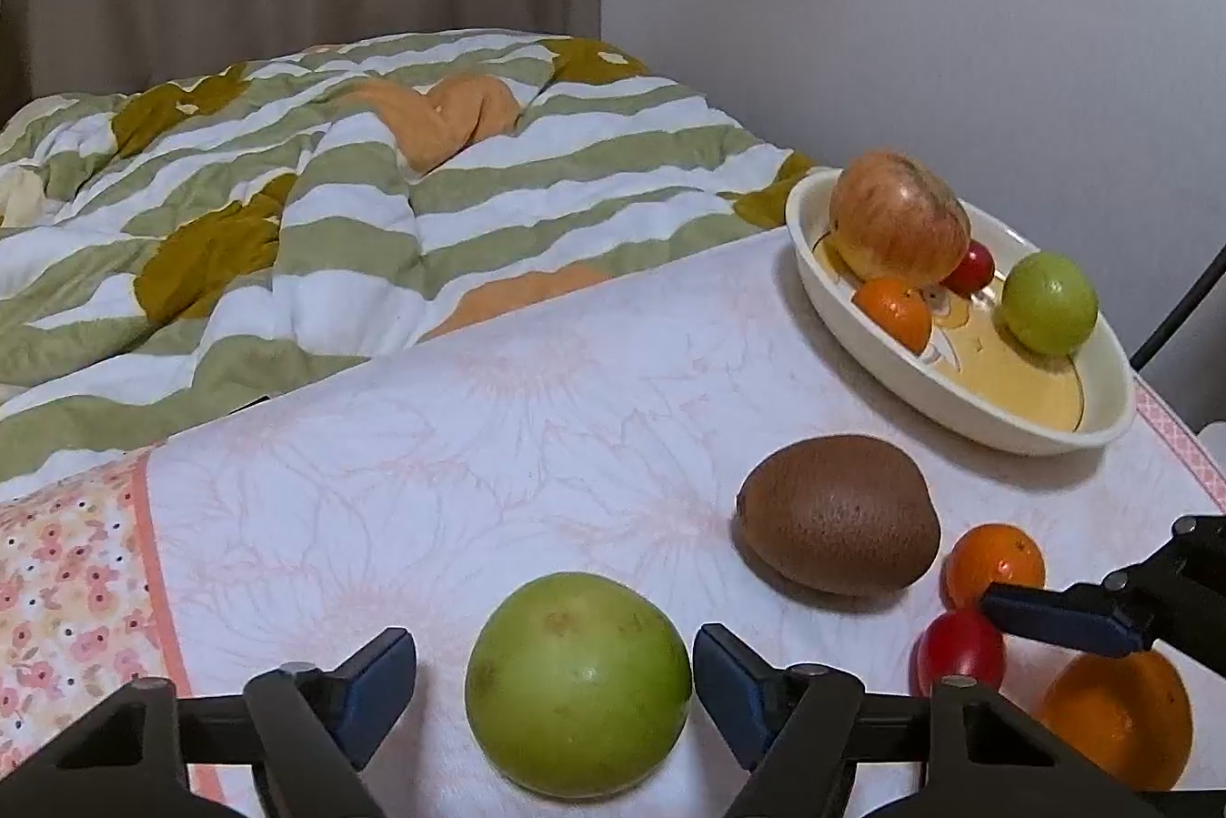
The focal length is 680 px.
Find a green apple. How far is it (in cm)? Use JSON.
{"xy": [577, 686], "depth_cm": 13.5}
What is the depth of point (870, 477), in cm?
18.3
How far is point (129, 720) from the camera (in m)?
0.084
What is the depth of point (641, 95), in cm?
82.1
